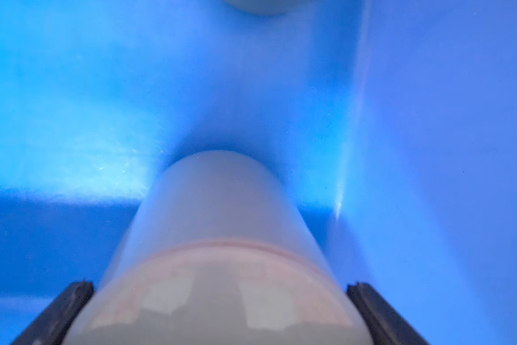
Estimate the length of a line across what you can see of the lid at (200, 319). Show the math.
Real span ≈ 6.8 cm
Edges: (76, 319), (361, 319)
Span in pixels = 361 - 76 = 285 px
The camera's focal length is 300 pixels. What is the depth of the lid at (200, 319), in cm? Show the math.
Depth = focal length * real span / span in pixels = 300 * 6.8 / 285 = 7.2 cm
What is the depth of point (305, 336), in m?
0.071
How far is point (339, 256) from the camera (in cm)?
17.0
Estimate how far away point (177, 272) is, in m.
0.068
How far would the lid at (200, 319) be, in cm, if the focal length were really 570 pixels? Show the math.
Depth = focal length * real span / span in pixels = 570 * 6.8 / 285 = 13.6 cm
